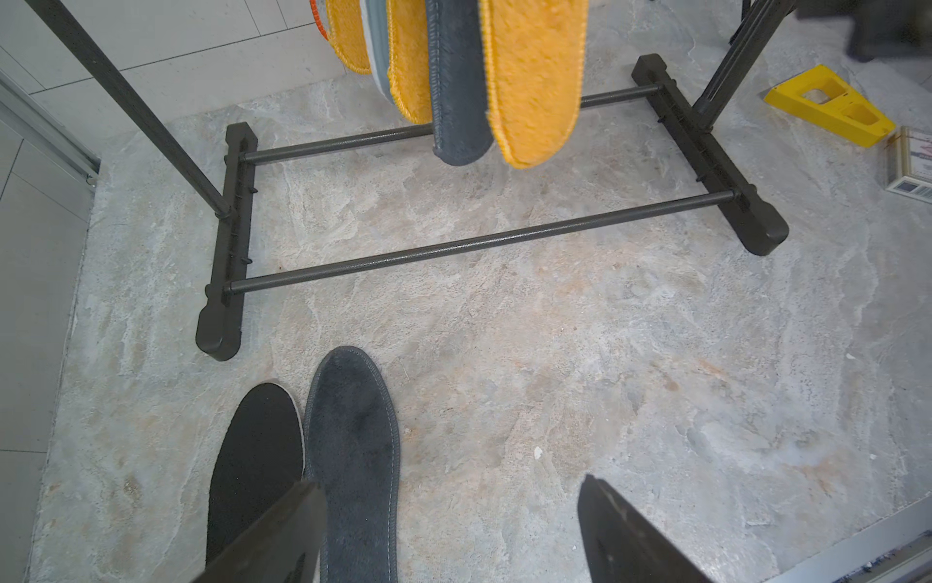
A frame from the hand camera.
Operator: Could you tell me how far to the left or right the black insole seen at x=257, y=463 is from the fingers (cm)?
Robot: 16.1 cm left, more or less.
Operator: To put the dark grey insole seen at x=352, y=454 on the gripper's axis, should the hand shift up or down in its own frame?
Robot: It's down.
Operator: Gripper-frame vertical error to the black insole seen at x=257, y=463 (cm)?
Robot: The gripper should go 14.2 cm down.
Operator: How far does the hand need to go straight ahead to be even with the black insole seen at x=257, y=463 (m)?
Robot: Approx. 0.123 m.
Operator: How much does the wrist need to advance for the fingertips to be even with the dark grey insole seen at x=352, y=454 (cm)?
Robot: 12.7 cm from the fingertips.
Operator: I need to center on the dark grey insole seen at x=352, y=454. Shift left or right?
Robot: Left, judging by the image.
